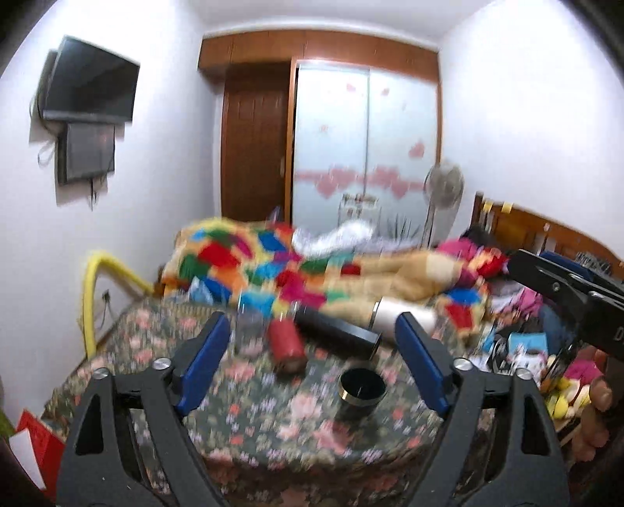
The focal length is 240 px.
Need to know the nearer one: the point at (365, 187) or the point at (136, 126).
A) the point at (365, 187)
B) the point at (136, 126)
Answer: B
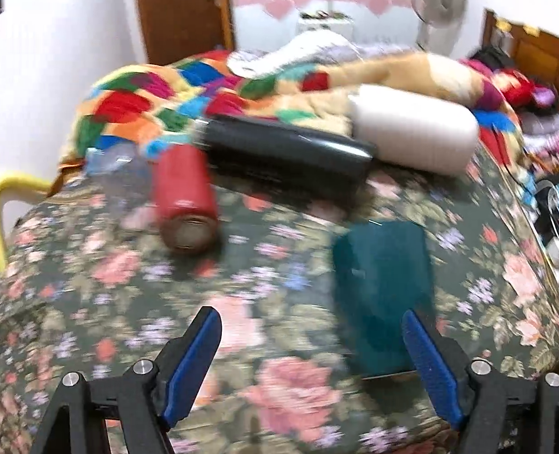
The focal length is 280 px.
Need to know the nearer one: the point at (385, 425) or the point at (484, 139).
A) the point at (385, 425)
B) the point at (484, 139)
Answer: A
